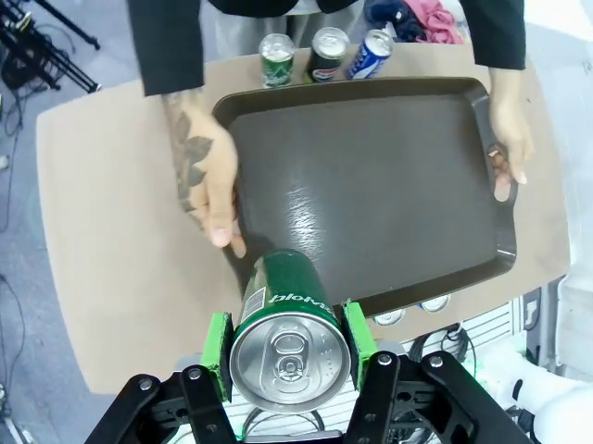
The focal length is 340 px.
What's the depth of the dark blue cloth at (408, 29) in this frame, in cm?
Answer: 133.7
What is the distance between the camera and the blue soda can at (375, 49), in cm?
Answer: 46.7
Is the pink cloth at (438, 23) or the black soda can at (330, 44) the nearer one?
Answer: black soda can
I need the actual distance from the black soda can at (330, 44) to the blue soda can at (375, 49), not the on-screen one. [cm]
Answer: 7.5
